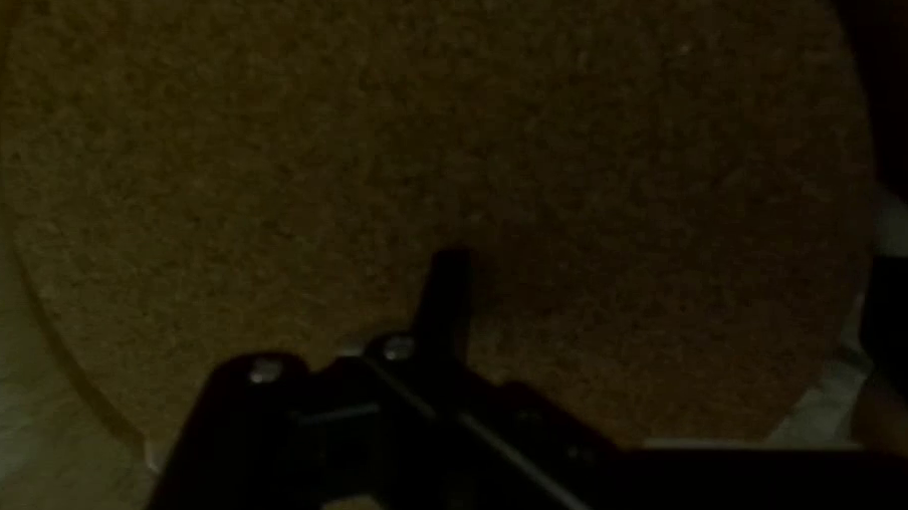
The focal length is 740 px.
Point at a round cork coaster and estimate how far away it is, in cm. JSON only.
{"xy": [439, 85], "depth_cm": 14.7}
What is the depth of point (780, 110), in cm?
14.5
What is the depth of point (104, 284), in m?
0.167
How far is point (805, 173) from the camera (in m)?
0.149
